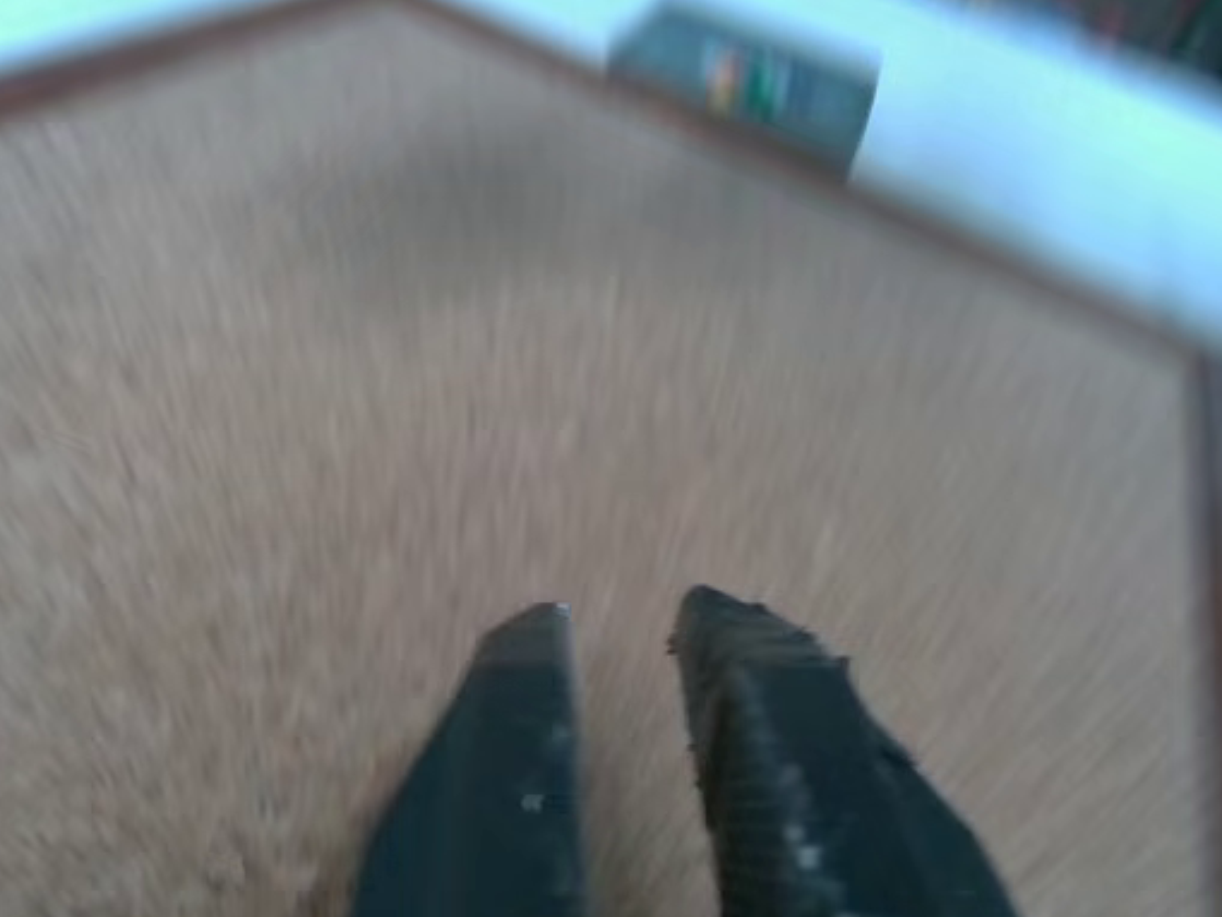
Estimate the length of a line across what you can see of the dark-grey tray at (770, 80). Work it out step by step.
Actual size ~ 9.4 cm
Edge pixels: (640, 21), (865, 123)
Apparent size = sqrt((865 - 640)**2 + (123 - 21)**2) = 247 px
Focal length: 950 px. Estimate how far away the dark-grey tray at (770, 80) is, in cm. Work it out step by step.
Depth = focal length * actual size / apparent size = 950 * 9.4 / 247 = 36.2 cm
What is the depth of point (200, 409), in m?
0.155
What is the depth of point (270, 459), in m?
0.151
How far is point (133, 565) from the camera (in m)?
0.131
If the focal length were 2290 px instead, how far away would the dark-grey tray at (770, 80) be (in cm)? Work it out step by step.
Depth = focal length * actual size / apparent size = 2290 * 9.4 / 247 = 87.1 cm
